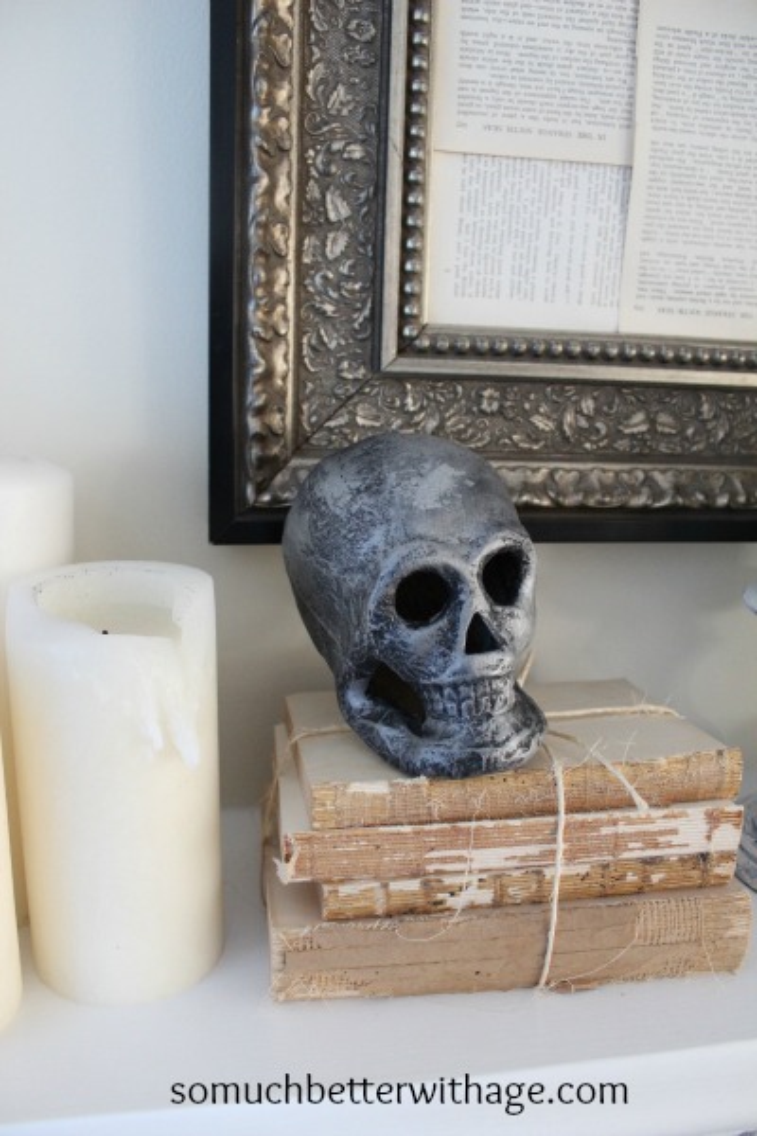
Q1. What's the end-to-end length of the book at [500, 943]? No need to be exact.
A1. Around 192 mm long.

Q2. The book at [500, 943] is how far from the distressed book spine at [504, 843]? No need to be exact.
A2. Around 42 mm, point to point.

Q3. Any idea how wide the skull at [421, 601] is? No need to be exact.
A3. Just about 94 mm.

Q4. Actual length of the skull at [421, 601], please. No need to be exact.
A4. Roughly 140 mm.

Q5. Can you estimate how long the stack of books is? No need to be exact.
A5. Maybe 192 mm.

